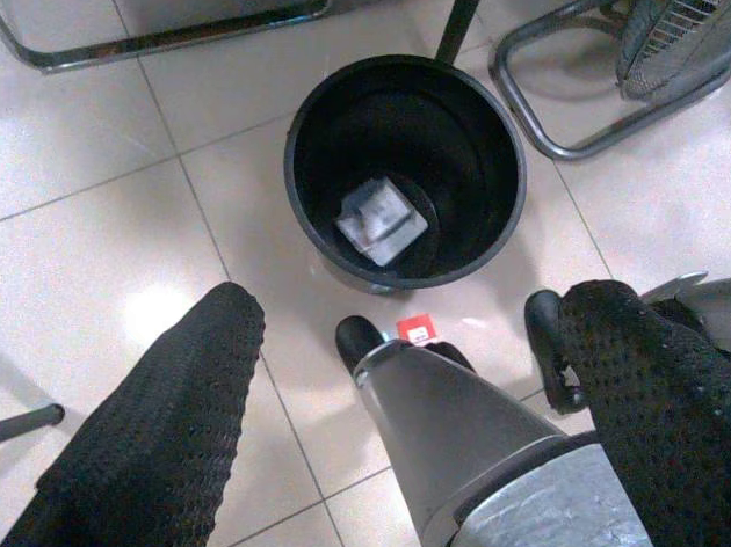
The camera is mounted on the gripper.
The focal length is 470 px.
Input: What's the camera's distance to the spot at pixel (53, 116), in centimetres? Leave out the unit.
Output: 66.6
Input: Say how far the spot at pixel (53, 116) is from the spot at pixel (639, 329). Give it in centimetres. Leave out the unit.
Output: 79.7
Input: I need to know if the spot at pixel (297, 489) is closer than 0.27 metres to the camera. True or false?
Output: false
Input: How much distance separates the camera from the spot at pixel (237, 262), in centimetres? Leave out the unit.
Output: 67.3
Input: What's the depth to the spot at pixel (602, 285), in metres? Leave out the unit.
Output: 0.089
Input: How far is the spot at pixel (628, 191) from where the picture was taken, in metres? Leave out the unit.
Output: 0.766
